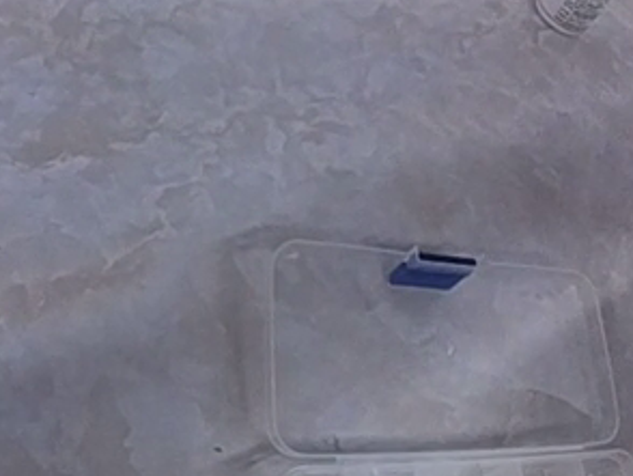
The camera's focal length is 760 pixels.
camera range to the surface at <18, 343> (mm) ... 208
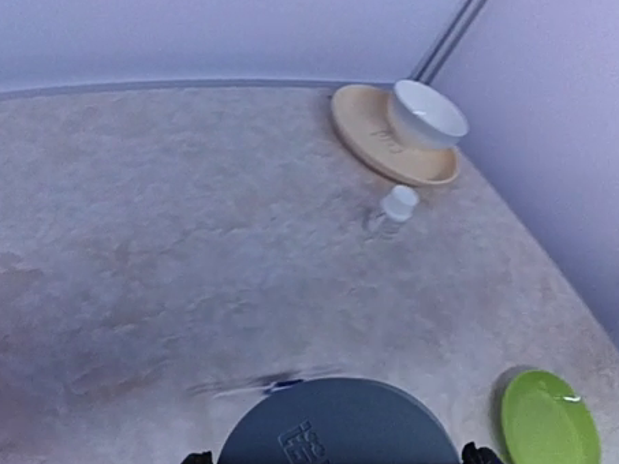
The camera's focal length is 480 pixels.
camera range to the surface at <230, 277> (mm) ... 406
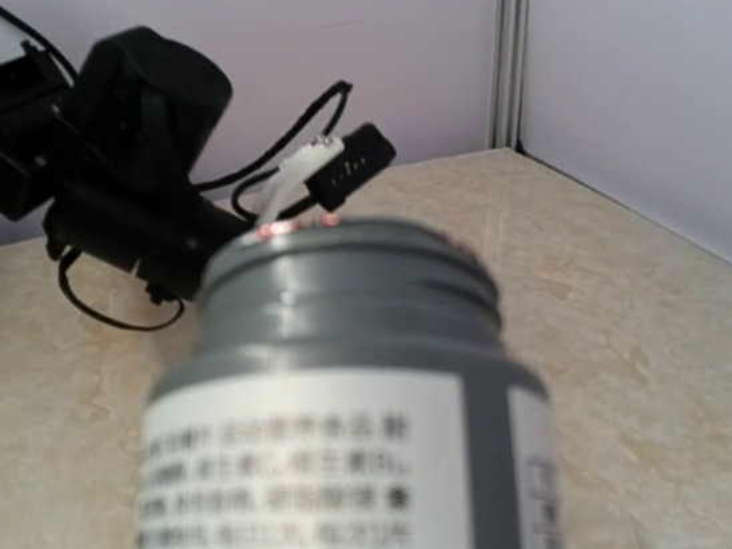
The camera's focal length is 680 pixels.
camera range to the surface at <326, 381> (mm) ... 64
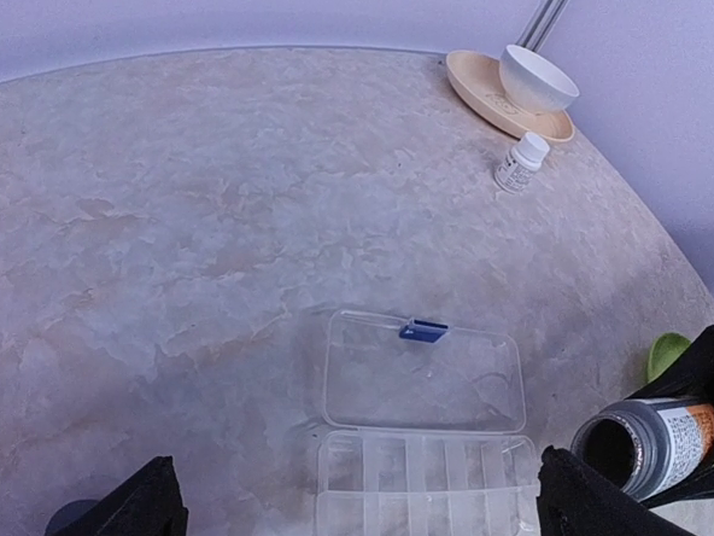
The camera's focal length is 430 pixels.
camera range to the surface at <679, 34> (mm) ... 458
